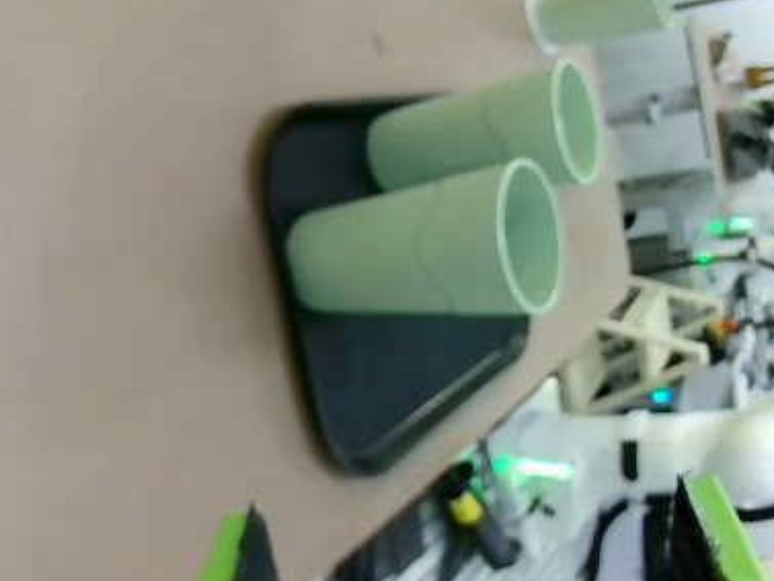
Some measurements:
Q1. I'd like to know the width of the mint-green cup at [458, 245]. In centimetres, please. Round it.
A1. 7 centimeters

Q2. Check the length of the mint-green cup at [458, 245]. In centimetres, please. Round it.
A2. 17 centimeters

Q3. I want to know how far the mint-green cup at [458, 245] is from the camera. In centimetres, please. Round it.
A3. 39 centimeters

